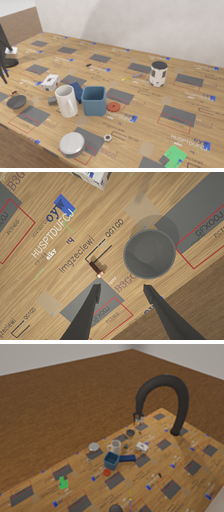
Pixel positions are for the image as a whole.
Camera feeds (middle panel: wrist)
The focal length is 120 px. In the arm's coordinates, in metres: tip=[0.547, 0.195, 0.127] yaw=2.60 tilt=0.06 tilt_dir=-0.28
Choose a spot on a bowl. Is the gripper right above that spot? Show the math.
Bowl: at (149, 254)
Going straight down, the gripper lands at: (120, 257)
Error right in the image ~ 0.053 m
Error up in the image ~ 0.009 m
Image right, in the arm's axes = (cos(yaw), sin(yaw)) = (cos(2.60), sin(2.60)) = (-0.857, 0.516)
Image up, in the arm's axes = (-sin(yaw), cos(yaw)) = (-0.516, -0.857)
Move = error right * image right + error up * image up = 0.053 * (-0.857, 0.516) + 0.009 * (-0.516, -0.857) = (-0.050, 0.020) m
New position = tip + move = (0.547, 0.195) + (-0.050, 0.020) = (0.497, 0.215) m
Distance to move = sqrt((-0.050)**2 + 0.020**2) = 0.054 m
Lined up (within 0.02 m)? 0.054 >= 0.02, so no
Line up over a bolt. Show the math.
Bolt: at (96, 270)
Going straight down, the gripper lands at: (120, 257)
Error right in the image ~ -0.044 m
Error up in the image ~ -0.022 m
Image right, in the arm's axes = (cos(yaw), sin(yaw)) = (cos(2.60), sin(2.60)) = (-0.857, 0.516)
Image up, in the arm's axes = (-sin(yaw), cos(yaw)) = (-0.516, -0.857)
Move = error right * image right + error up * image up = -0.044 * (-0.857, 0.516) + (-0.022) * (-0.516, -0.857) = (0.049, -0.004) m
New position = tip + move = (0.547, 0.195) + (0.049, -0.004) = (0.596, 0.191) m
Distance to move = sqrt(0.049**2 + (-0.004)**2) = 0.049 m
Lined up before the move (within 0.02 m)? 0.049 >= 0.02, so no
